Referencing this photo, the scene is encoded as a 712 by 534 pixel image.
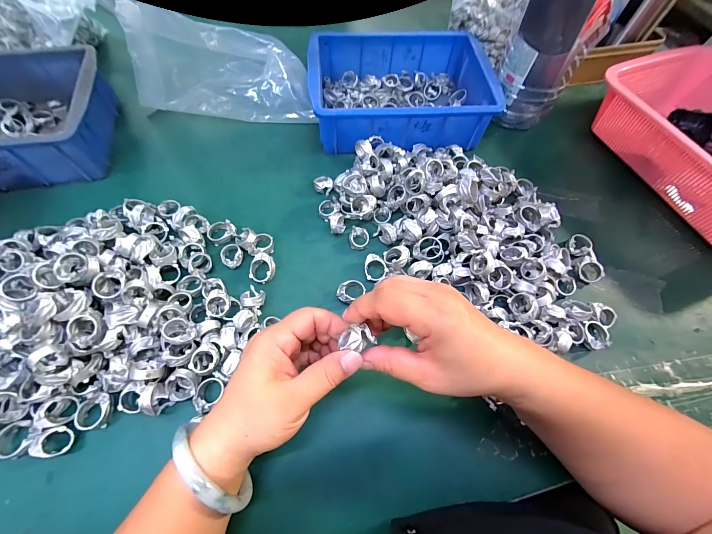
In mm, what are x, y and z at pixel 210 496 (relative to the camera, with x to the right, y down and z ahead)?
(-86, 136, 181)

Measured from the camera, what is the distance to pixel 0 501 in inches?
9.42

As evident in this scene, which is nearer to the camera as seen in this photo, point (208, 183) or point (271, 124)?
point (208, 183)

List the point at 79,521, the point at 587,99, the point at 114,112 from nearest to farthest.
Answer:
the point at 79,521, the point at 114,112, the point at 587,99

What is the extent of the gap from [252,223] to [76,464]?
267mm

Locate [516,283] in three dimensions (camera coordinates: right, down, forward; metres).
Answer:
(0.166, 0.017, 0.314)

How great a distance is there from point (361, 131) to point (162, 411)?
1.228 ft

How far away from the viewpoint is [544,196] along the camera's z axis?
403mm

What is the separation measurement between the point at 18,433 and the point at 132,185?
0.927 feet

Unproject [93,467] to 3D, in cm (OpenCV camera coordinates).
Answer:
(-21.8, 16.6, 25.3)

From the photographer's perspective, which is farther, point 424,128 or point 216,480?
point 424,128

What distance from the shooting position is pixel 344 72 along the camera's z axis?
472 mm

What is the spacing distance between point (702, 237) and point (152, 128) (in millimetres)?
743

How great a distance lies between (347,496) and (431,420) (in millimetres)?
93

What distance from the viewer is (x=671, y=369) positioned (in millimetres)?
310

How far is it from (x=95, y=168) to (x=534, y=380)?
516mm

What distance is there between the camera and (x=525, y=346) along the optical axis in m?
0.220

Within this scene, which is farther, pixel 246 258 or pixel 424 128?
pixel 424 128

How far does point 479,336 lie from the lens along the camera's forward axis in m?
0.191

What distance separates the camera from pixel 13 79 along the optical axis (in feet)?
1.352

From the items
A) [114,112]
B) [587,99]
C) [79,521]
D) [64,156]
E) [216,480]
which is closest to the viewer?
[216,480]

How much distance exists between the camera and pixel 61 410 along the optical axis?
0.865ft

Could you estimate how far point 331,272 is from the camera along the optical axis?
1.128 ft
